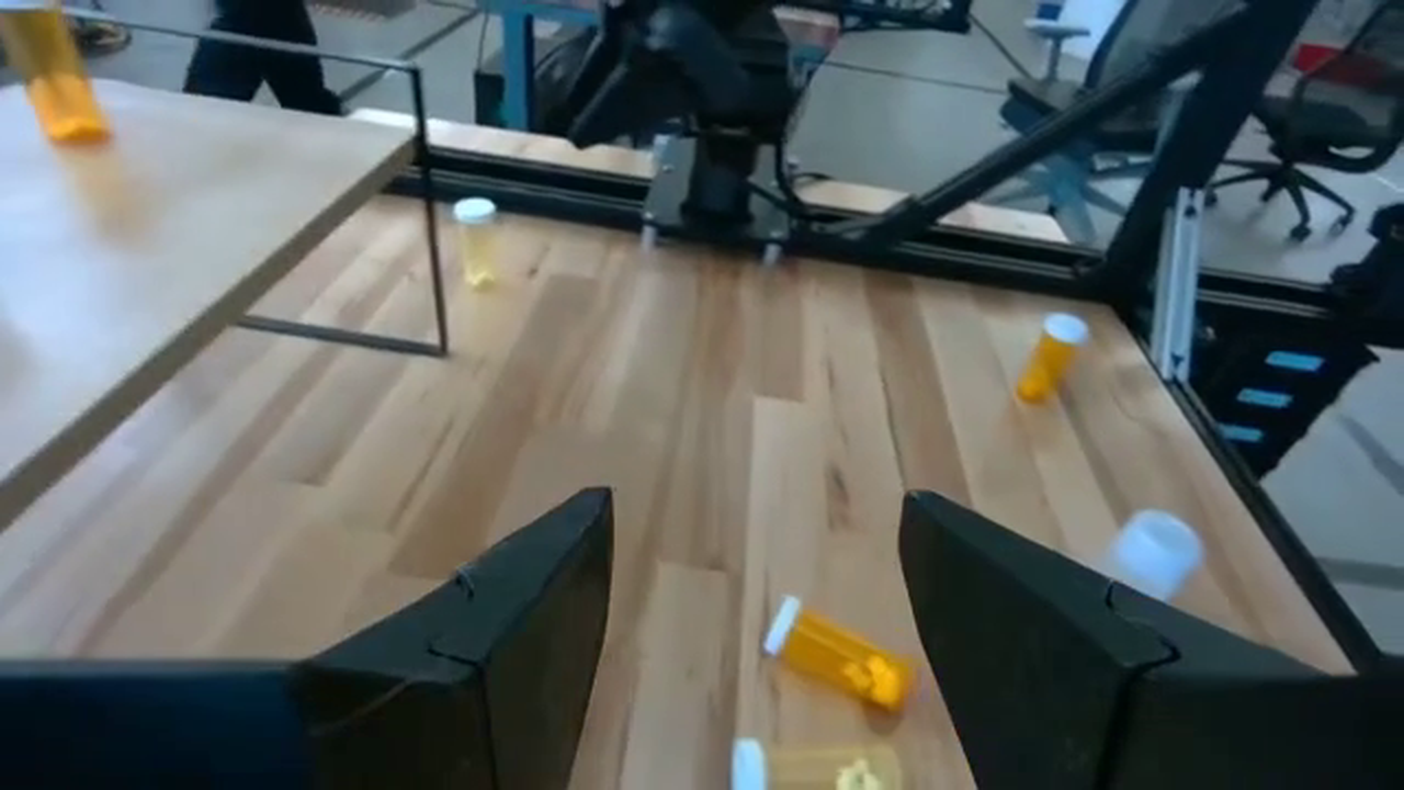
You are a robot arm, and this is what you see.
Suppose a robot labels objects in order along a horizontal pass, and the white cap at (x=474, y=209) gets an earlier label than the yellow bottle at (x=821, y=648). Did it start at the left or right? -> left
To guide a person at the camera from the white cap at (x=474, y=209) to the yellow bottle at (x=821, y=648), do I say go left or right? -> right
If the gripper traveled in a straight line from the camera to each object, which trip would be shorter, the yellow bottle at (x=821, y=648) or the white cap at (x=474, y=209)? -> the yellow bottle
